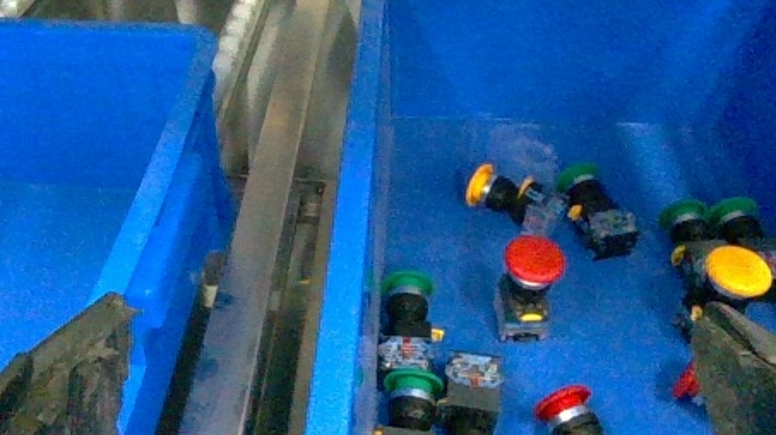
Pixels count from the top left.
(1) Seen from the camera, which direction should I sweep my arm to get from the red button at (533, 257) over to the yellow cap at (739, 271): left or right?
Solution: right
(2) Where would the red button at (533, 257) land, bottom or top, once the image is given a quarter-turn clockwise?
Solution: bottom
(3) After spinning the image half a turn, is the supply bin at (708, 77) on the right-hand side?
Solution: no
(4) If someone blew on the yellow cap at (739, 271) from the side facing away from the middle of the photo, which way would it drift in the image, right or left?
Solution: left
